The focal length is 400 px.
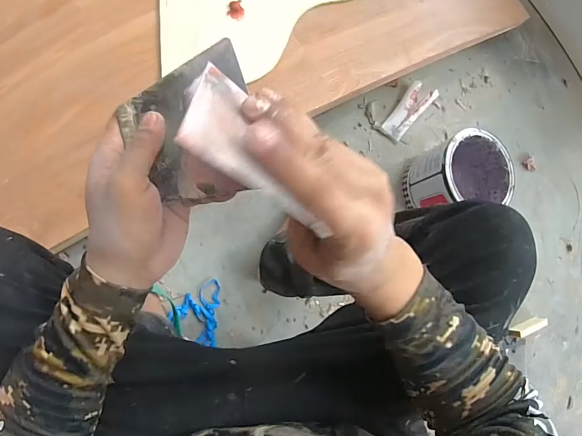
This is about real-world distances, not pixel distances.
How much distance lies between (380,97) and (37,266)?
0.765 m

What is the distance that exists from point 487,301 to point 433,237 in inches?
4.04

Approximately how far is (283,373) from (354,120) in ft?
1.990

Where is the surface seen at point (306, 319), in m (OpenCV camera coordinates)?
(0.035, 0.205, 0.800)

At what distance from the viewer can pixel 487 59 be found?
909mm

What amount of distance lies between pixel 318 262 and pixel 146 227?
0.115 metres

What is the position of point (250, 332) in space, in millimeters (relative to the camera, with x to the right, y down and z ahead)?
(-77, 229, 774)

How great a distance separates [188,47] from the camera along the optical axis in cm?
69.8

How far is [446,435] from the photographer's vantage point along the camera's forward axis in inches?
12.90

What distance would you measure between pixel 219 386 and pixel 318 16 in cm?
69.4

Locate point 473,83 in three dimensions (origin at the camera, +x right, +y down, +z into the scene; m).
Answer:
(0.475, -0.336, 0.902)

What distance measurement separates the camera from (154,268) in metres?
0.278

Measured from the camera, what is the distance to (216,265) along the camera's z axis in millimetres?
770

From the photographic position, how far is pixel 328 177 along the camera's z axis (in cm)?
20.8

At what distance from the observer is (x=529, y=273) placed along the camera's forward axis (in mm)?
406

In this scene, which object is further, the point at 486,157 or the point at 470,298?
the point at 486,157

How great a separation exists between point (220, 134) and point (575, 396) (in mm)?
1228

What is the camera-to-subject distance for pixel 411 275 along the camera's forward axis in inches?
11.90

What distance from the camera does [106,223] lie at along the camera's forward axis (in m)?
0.237
